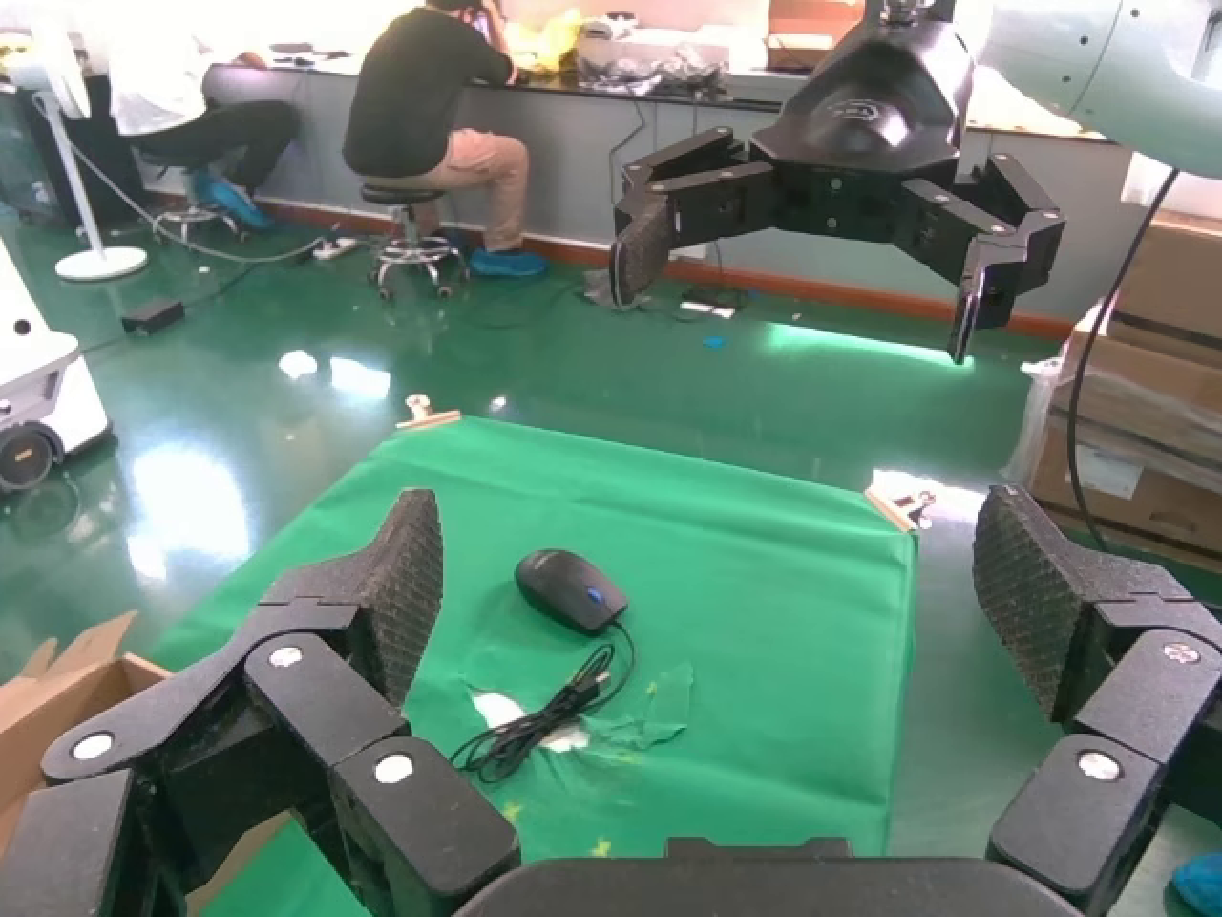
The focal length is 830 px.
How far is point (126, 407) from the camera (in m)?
2.597
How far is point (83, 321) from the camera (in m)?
3.105
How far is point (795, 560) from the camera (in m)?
0.788
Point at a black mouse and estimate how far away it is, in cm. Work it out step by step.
Position in the image: (569, 591)
Edges: (529, 555), (607, 625)
Size in the image = √((607 - 529)² + (625 - 555)²) = 105 px
True size ≈ 9.3 cm
Distance from the camera = focal length × true size / size in the image = 830 × 9.3 / 105 = 73.5 cm
